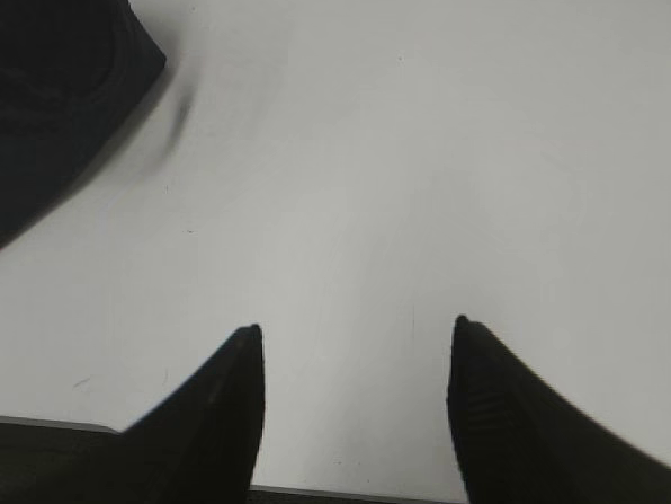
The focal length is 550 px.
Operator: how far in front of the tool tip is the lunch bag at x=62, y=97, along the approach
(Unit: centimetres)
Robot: 27.7
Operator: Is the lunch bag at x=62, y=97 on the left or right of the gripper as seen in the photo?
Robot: left
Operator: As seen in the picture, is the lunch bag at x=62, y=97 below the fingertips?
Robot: no
